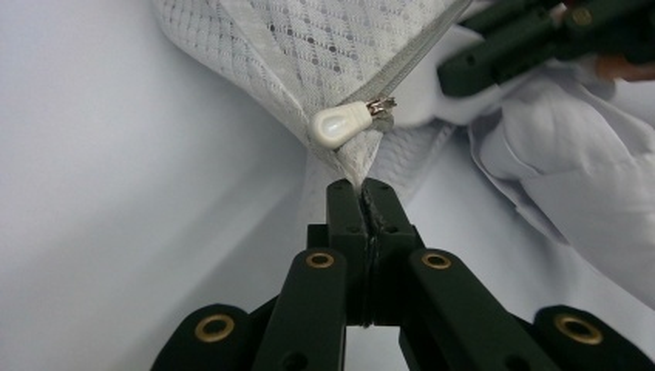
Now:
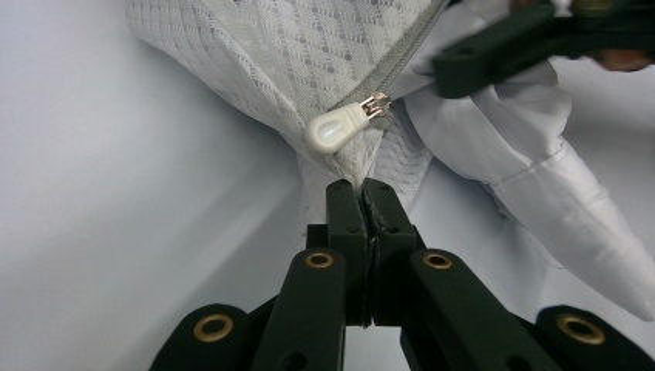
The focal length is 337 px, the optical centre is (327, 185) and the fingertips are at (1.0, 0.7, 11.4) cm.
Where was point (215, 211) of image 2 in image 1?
[215, 209]
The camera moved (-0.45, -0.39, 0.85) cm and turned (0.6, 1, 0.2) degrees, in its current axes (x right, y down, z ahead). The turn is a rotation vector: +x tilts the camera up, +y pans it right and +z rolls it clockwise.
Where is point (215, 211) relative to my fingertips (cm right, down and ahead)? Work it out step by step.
Match in image 1: (215, 209)
Lens distortion: small
With the camera's turn undone = (215, 209) rotated by (-0.6, -1, -0.2) degrees = (208, 213)
Parallax in x = 208 - 215 = -7 px, too small to triangulate
Estimated depth ≈ 13.3 cm
Right of the camera = (x - centre x) · depth / focal length = (215 - 327) · 13.3 / 337 = -4.4 cm
Down from the camera = (y - centre y) · depth / focal length = (211 - 185) · 13.3 / 337 = 1.0 cm
Offset = (right, down, depth) - fingertips = (-4.4, 1.0, 13.3) - (1.0, 0.7, 11.4) = (-5.4, 0.3, 1.9) cm
Between the fingers? no
